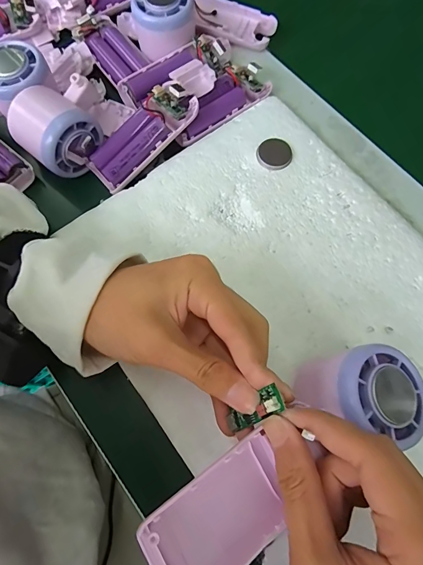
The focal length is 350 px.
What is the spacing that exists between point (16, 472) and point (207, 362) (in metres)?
0.18

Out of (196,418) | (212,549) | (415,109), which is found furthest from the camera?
(415,109)

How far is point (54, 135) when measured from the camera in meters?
0.27

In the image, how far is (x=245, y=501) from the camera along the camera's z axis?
6.62 inches

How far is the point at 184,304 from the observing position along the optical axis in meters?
0.20

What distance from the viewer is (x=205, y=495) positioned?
0.16m

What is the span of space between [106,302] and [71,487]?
7.80 inches

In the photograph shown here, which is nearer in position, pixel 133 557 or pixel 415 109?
pixel 133 557

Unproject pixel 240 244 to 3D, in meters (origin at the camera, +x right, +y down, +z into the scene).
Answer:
(0.024, -0.031, 0.279)

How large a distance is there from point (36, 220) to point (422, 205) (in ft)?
1.02

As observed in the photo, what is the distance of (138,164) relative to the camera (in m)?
0.29

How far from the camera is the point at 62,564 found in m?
0.25

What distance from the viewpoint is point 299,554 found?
14.9 cm

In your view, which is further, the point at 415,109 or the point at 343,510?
the point at 415,109

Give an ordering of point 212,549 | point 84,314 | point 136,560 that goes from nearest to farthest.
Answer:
point 212,549
point 84,314
point 136,560

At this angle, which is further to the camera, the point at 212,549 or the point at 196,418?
the point at 196,418

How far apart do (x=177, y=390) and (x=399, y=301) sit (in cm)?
17.9

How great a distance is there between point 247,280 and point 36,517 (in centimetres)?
23.0

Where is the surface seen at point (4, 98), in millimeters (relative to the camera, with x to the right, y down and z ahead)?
(-166, -148, 280)

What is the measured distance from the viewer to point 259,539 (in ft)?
0.53

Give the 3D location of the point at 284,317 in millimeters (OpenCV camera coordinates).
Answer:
(55, 26, 262)

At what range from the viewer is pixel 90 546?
0.27 metres

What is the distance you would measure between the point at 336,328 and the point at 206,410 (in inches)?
4.40
